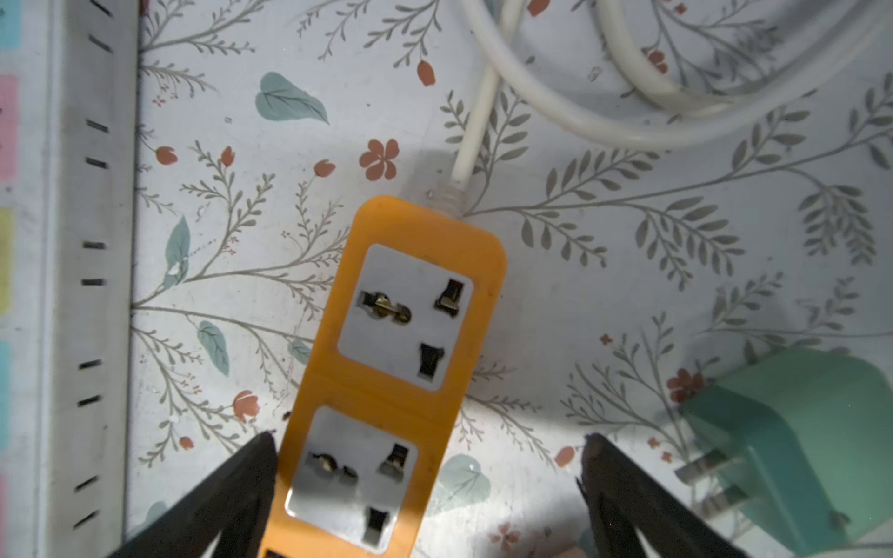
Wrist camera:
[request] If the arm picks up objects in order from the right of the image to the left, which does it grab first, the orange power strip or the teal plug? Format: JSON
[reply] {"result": "the teal plug"}
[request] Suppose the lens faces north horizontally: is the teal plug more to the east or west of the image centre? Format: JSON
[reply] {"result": "east"}
